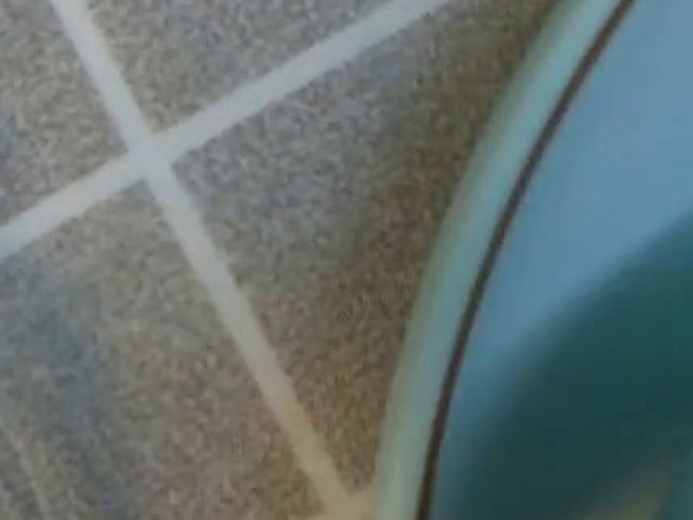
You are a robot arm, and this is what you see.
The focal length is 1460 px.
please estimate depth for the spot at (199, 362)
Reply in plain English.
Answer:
13.2 centimetres or so.
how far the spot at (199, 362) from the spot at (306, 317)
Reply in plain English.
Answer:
Roughly 1.1 centimetres.
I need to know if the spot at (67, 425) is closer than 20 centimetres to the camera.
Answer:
Yes
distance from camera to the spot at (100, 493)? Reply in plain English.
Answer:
It's 13.0 centimetres away.
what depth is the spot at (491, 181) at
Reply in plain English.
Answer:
13.3 centimetres or so.
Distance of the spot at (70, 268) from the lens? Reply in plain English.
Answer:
Maybe 12.6 centimetres.
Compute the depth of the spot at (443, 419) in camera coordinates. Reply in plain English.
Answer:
Roughly 13.2 centimetres from the viewpoint.
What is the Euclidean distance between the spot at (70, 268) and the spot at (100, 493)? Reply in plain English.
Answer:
roughly 2.1 centimetres
